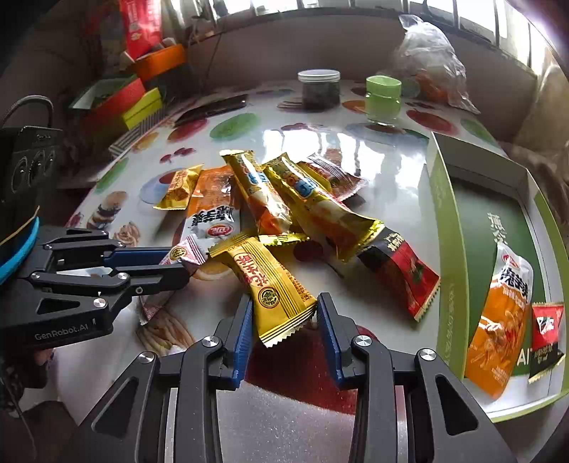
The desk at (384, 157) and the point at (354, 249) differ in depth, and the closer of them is the point at (354, 249).
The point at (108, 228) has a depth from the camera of 22 centimeters.
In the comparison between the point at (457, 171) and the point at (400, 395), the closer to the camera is the point at (400, 395).
